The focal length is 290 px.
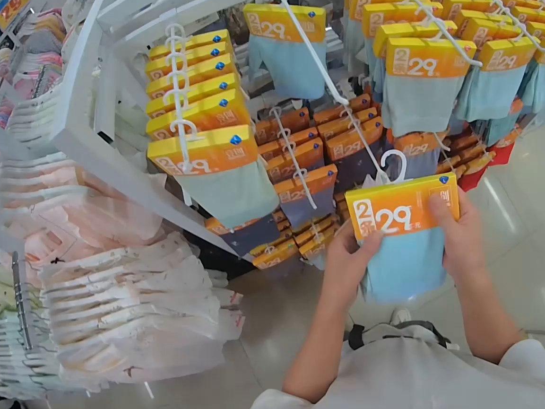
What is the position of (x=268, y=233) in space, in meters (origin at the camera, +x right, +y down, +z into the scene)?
(-0.010, 0.070, 0.713)

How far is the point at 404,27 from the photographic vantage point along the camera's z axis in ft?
1.109

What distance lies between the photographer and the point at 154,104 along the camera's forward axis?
377 millimetres

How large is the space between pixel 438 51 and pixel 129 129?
29.44 inches

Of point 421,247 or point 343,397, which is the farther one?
point 421,247

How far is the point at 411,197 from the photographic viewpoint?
0.311 meters

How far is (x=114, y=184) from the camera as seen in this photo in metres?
0.352

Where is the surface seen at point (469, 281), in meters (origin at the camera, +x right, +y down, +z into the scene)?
(0.240, 0.101, 0.294)

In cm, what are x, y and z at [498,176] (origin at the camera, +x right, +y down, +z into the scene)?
(147.7, -18.8, 148.6)

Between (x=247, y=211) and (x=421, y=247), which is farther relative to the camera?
(x=247, y=211)

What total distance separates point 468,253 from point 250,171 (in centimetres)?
29.9

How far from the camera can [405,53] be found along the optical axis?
13.51 inches

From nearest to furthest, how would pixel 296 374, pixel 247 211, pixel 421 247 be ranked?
pixel 421 247 < pixel 296 374 < pixel 247 211

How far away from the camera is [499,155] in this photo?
2.785ft

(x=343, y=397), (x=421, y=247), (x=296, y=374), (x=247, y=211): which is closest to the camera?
(x=343, y=397)

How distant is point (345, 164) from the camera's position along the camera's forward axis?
68.9 centimetres

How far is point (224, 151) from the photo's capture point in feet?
1.133

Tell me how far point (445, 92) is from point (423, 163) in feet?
0.912

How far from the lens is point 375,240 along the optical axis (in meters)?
0.339

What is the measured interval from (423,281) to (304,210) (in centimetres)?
38.2

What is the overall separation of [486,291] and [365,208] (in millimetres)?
196

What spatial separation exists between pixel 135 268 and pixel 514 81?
35.44 inches
